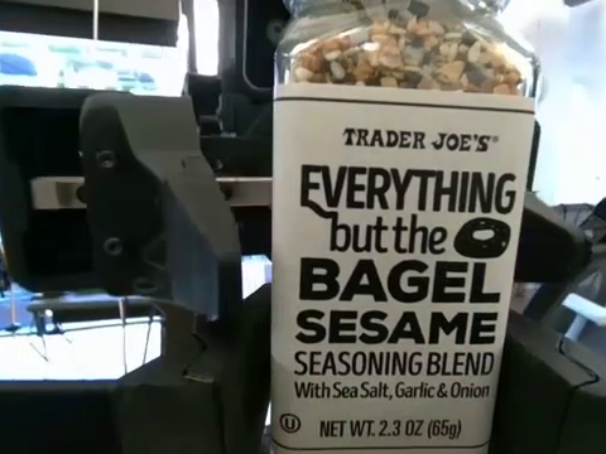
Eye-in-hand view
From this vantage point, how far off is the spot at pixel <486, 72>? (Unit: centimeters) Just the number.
6.3

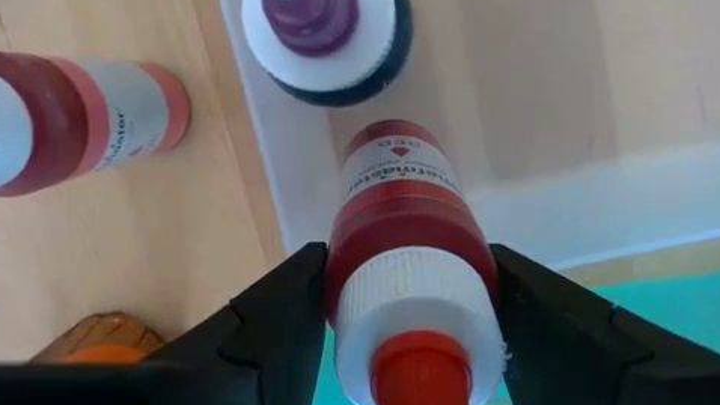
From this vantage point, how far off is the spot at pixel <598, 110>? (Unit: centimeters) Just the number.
17.6

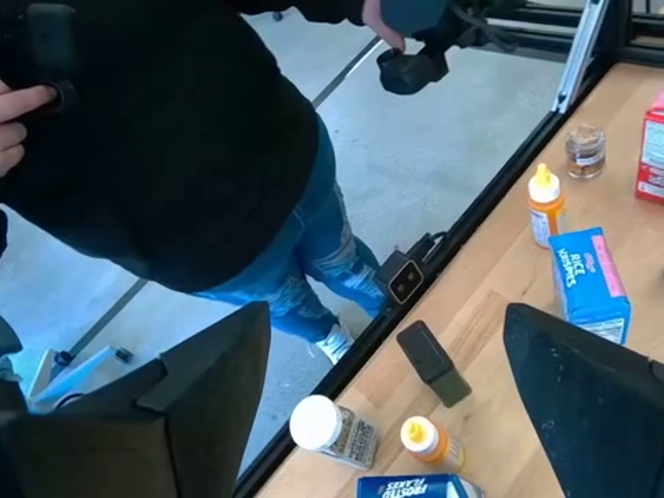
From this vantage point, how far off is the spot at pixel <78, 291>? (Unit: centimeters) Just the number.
240.5

